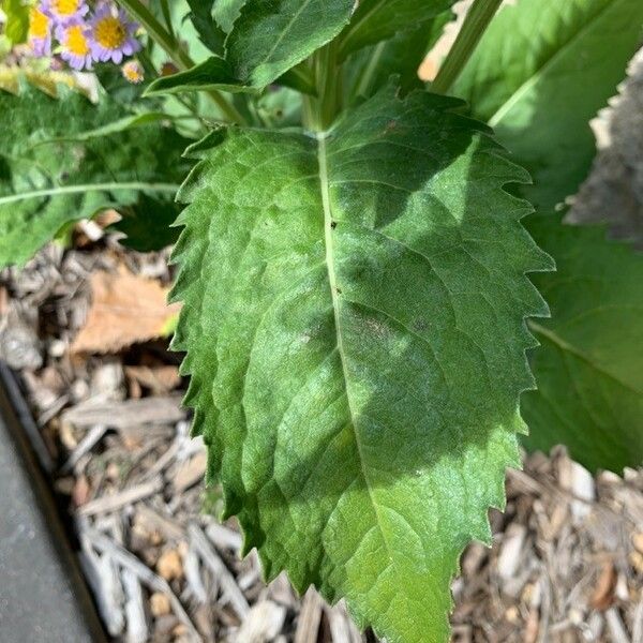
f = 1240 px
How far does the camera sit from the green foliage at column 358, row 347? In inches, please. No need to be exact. 14
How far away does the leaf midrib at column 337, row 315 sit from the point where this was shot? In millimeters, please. 352
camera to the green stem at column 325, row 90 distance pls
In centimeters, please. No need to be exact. 41
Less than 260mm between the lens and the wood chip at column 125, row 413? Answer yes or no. no
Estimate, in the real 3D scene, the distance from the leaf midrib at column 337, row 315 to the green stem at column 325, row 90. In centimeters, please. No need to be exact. 9
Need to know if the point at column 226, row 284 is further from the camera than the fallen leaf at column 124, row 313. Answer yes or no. no
